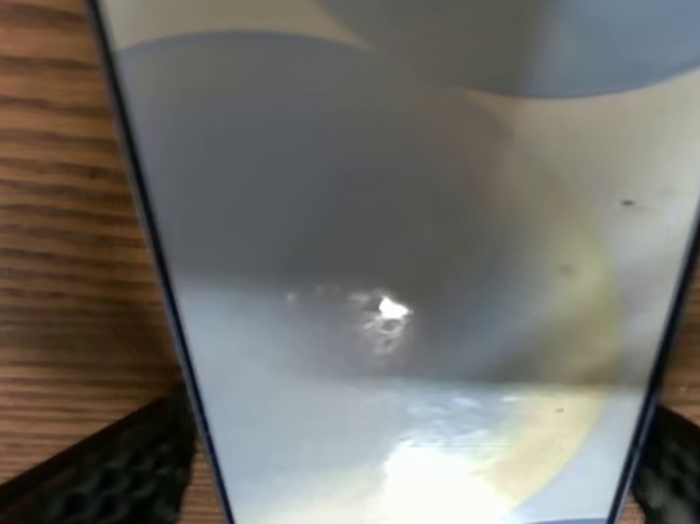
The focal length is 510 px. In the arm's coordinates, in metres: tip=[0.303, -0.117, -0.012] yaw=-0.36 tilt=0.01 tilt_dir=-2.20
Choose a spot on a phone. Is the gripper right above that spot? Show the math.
Phone: at (429, 132)
Going straight down, the gripper lands at: (409, 423)
Error right in the picture ≈ 0.002 m
Error up in the picture ≈ 0.056 m
Picture right, in the arm's axes = (cos(yaw), sin(yaw)) = (cos(-0.36), sin(-0.36)) = (0.936, -0.352)
Picture up, in the arm's axes = (-sin(yaw), cos(yaw)) = (0.352, 0.936)
Move = error right × picture right + error up × picture up = 0.002 × (0.936, -0.352) + 0.056 × (0.352, 0.936) = (0.022, 0.052) m
Target = tip + move = (0.303, -0.117) + (0.022, 0.052) = (0.325, -0.065) m
Length of the move = √(0.022² + 0.052²) = 0.056 m
Lined up (within 0.02 m)? 0.056 ≥ 0.02, so no
